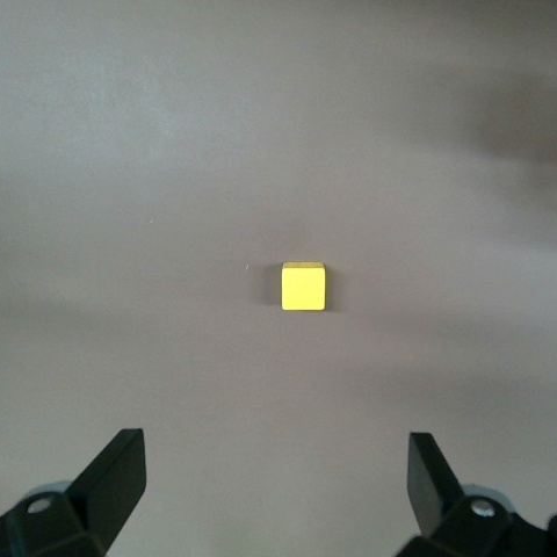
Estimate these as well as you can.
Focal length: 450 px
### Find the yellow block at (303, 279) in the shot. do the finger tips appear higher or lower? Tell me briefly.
The finger tips are lower in the shot.

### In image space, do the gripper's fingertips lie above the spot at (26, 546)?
Yes.

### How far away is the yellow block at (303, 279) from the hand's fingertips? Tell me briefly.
Distance is 0.359 m.

